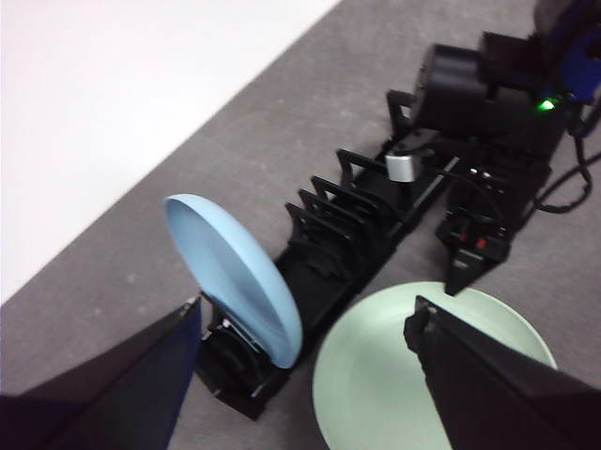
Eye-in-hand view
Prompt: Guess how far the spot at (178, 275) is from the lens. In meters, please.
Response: 0.621 meters

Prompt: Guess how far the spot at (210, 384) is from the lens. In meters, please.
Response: 0.396 meters

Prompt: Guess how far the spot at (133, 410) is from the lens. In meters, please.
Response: 0.090 meters

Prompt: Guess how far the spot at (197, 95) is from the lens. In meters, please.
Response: 0.832 meters

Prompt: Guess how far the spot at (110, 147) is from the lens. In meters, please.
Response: 0.764 meters

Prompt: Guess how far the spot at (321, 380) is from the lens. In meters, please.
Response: 0.401 meters

